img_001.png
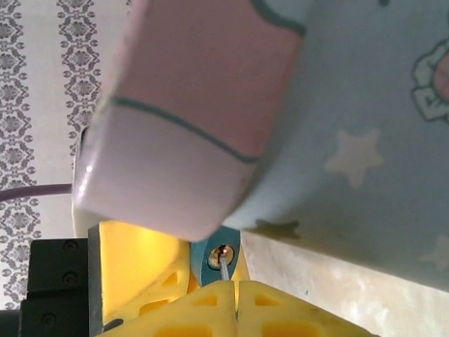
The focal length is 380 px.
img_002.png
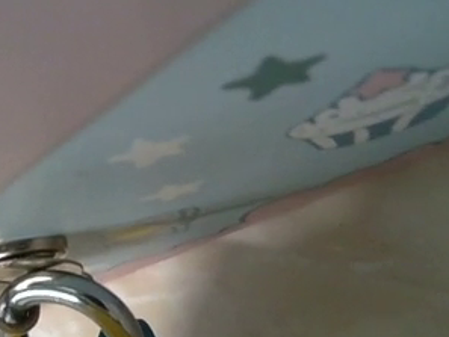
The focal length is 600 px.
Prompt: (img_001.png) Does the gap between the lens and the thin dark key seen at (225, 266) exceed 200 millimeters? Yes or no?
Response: no

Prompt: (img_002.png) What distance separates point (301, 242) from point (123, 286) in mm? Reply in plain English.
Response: The straight-line distance between point (301, 242) and point (123, 286) is 46 millimeters.

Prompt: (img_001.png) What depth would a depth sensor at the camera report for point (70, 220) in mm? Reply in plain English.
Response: Point (70, 220) sits 728 millimeters from the camera.

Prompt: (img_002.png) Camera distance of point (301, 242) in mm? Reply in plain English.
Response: Point (301, 242) is at a depth of 97 millimeters.

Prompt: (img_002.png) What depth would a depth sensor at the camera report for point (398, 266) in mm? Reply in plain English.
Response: The camera's distance to point (398, 266) comes out to 86 millimeters.

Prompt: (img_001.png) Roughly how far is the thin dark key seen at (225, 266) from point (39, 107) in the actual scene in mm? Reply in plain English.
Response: Taking depth into account, the thin dark key seen at (225, 266) and point (39, 107) are 719 millimeters apart.

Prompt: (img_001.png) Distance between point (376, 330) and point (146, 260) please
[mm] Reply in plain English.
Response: As the crow flies, point (376, 330) to point (146, 260) is 148 millimeters.

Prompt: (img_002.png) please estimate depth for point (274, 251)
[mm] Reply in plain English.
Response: Point (274, 251) is at a depth of 100 millimeters.

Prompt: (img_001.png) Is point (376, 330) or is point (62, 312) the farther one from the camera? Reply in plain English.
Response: Of point (376, 330) and point (62, 312), the more distant from the viewpoint is point (376, 330).

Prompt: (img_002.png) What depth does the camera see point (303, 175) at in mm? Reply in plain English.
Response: In camera coordinates, point (303, 175) has a depth of 83 millimeters.

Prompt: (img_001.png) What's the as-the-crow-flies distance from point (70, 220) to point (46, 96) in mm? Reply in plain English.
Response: Straight-line distance, point (70, 220) to point (46, 96): 241 millimeters.

